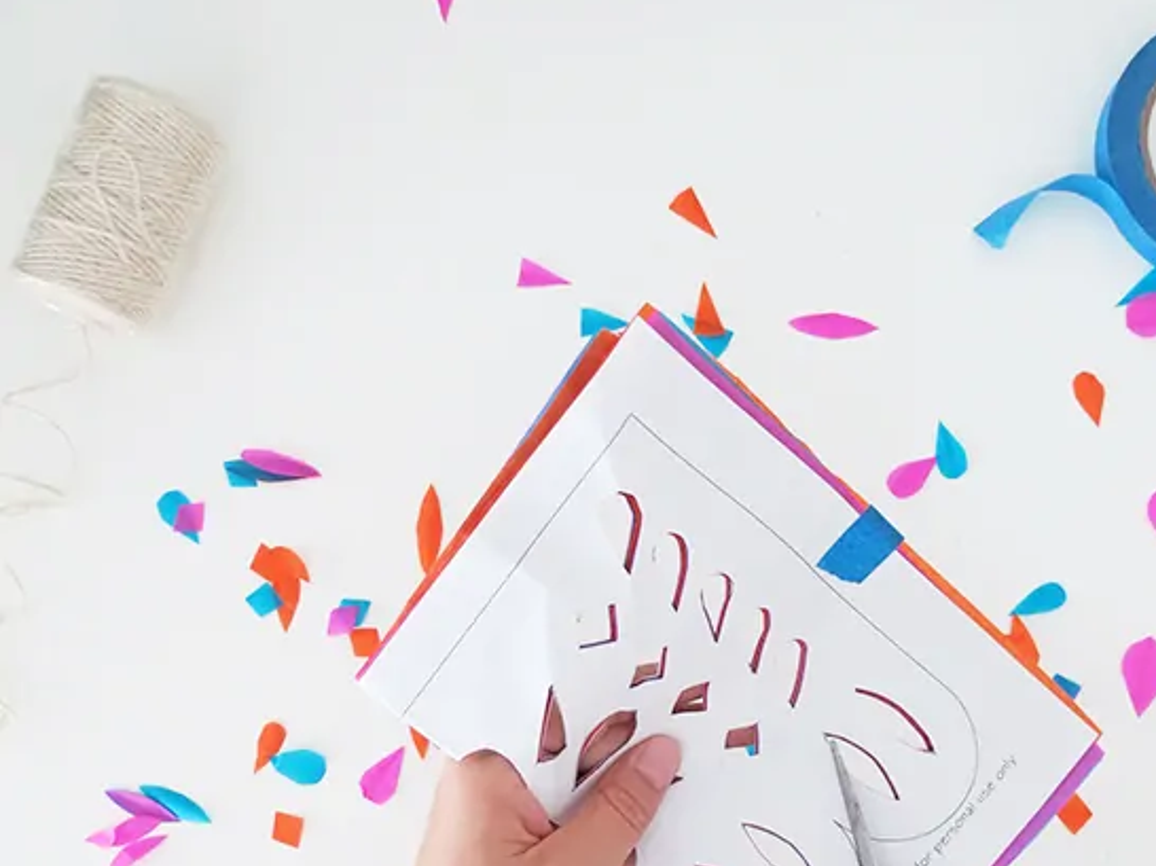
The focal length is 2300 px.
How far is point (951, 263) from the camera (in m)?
0.858
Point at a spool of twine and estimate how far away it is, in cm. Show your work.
Pixel: (119, 206)
Endpoints: (73, 316), (166, 94)
Span in pixels = √((166 - 73)² + (316 - 94)²) = 241 px
Actual span ≈ 8.6 cm
Distance from the camera = focal length · actual span / span in pixels = 2300 · 8.6 / 241 = 82.1 cm
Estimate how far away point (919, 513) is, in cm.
84.6
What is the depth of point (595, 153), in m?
0.856
